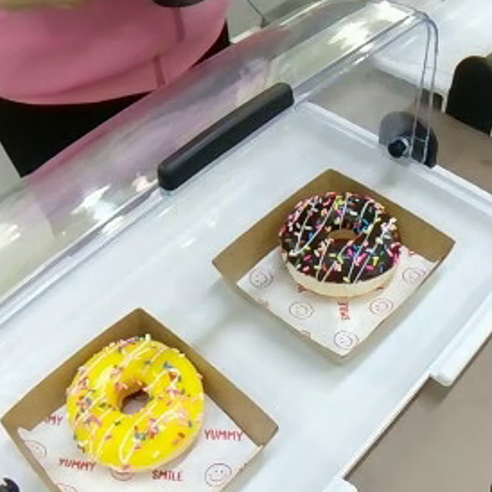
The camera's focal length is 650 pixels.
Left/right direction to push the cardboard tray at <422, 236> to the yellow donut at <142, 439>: left.
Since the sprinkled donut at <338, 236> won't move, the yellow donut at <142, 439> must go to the right in the image to meet it.
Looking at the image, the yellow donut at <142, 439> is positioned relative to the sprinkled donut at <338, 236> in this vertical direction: down.
